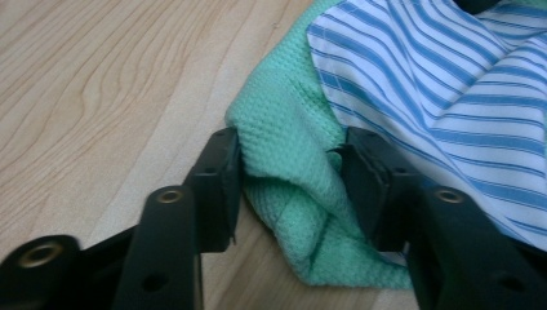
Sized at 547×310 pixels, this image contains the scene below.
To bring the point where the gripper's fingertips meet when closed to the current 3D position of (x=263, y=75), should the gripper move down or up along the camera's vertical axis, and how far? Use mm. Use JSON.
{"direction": "up", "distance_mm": 32}

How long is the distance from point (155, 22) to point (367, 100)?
10.9 centimetres

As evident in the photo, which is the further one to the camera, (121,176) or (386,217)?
(121,176)

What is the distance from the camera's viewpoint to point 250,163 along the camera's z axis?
0.298 ft

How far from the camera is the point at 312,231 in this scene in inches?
3.46

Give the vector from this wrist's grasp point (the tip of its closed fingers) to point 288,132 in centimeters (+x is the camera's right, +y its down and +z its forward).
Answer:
(-0.5, -0.9, -1.9)

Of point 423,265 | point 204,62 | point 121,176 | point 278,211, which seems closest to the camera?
point 423,265

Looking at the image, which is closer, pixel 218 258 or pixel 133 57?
pixel 218 258

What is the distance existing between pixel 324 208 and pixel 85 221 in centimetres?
8.7

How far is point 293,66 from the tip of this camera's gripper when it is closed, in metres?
0.038

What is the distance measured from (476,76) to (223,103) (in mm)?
111

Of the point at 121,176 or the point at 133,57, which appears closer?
the point at 121,176

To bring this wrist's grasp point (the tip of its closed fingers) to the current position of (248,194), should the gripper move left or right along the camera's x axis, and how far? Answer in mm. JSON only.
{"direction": "left", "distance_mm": 18}

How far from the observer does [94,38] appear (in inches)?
5.26

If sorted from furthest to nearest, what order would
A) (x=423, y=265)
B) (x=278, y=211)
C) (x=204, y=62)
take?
(x=204, y=62)
(x=278, y=211)
(x=423, y=265)

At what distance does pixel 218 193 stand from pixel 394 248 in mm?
49

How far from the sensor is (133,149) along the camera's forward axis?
0.372 ft

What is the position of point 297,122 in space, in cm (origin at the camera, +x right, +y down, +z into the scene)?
(0.8, -1.1, 9.6)

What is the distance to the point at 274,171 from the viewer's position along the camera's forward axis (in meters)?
0.087

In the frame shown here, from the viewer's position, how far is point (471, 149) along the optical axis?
104 millimetres

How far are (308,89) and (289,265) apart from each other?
66mm

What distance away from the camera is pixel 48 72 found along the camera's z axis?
0.413 ft

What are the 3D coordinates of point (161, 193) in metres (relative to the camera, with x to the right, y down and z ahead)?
(-0.028, 0.010, 0.071)

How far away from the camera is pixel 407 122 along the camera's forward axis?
0.103 meters

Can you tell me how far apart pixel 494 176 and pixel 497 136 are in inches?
0.62

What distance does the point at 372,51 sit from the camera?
0.369ft

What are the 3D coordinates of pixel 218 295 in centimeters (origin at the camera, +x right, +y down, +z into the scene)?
(-1.9, 4.7, 9.4)
